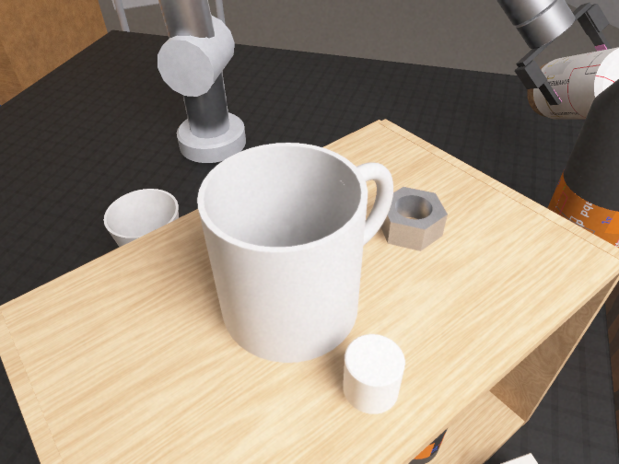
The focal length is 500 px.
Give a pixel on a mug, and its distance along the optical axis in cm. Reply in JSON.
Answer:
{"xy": [290, 211], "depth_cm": 30.4}

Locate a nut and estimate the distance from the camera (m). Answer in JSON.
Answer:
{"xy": [414, 229], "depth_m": 0.324}

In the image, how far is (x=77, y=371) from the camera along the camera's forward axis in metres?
0.272

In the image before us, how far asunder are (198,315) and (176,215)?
0.311 metres

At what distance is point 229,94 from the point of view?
0.960m

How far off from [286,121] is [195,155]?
0.187 m

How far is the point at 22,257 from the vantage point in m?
0.654

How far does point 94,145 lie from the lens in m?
0.844

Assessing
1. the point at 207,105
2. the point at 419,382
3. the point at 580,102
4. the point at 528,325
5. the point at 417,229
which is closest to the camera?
the point at 419,382

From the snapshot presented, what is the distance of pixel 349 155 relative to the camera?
0.416 meters

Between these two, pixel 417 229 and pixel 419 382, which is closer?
pixel 419 382

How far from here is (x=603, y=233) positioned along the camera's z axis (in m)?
0.493

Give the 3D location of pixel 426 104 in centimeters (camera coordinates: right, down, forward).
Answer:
(21.1, -23.2, 91.6)

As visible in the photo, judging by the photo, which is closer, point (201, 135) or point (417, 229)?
point (417, 229)

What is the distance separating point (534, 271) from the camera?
32.2cm

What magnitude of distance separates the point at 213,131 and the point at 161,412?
1.936ft

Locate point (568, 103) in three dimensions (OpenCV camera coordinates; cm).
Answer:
(31.8, -15.8, 62.9)

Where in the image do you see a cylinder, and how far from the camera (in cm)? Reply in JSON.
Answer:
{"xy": [372, 373], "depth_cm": 23.8}

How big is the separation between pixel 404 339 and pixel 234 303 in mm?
101

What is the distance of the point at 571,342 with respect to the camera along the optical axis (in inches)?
15.39
